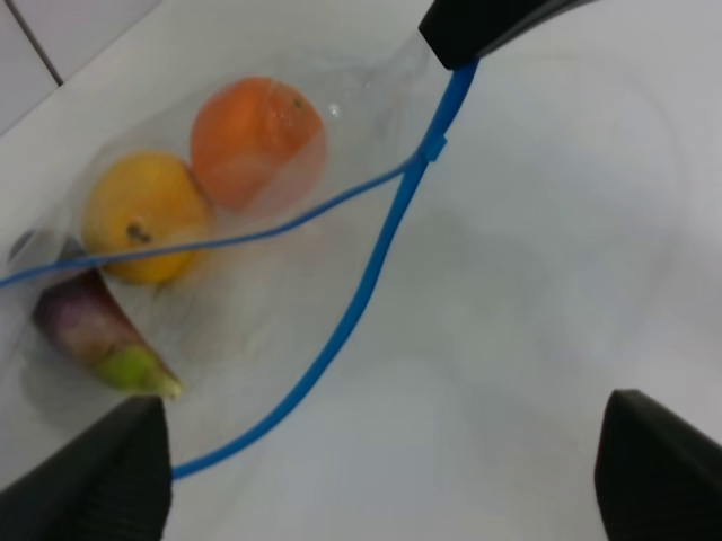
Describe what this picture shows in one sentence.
A clear bag with blue edging holds an orange round item, a yellow round item and a purple item with a green end on a white surface, with dark gripper parts at the edges of the view.
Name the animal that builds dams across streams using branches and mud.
The beaver builds dams across streams using branches and mud.
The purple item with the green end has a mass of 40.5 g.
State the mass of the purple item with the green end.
The purple item with the green end has a mass of 40.5 g.
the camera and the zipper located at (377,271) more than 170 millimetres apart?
yep
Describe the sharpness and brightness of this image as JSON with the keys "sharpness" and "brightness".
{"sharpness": "slightly soft", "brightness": "well lit"}
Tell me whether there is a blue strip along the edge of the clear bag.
Yes, a blue strip runs along the edge of the bag.
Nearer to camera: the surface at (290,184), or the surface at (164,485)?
the surface at (164,485)
